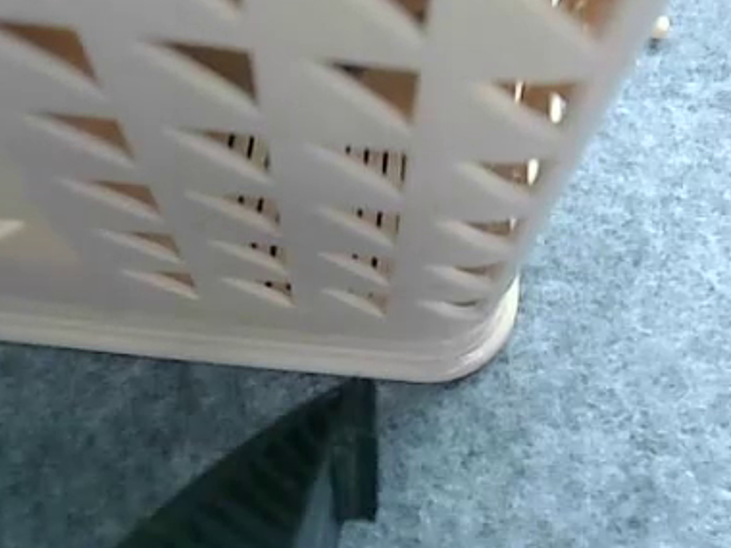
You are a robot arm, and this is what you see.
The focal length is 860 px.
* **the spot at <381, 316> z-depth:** 15 centimeters
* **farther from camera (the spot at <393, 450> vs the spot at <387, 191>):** the spot at <393, 450>
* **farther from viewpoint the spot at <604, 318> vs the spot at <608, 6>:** the spot at <604, 318>
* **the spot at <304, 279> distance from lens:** 14 centimeters
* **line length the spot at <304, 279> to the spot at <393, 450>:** 5 centimeters
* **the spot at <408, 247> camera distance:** 13 centimeters
